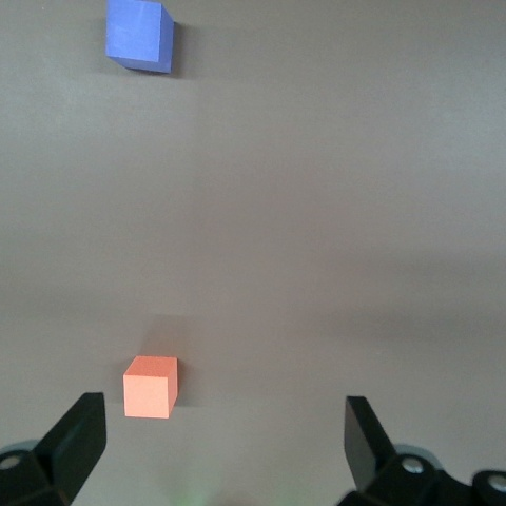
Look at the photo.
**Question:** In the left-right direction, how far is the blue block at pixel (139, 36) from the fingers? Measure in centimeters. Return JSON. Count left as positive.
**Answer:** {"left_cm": 11.4}

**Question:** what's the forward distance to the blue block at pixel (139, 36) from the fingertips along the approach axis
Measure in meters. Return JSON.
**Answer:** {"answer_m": 0.316}

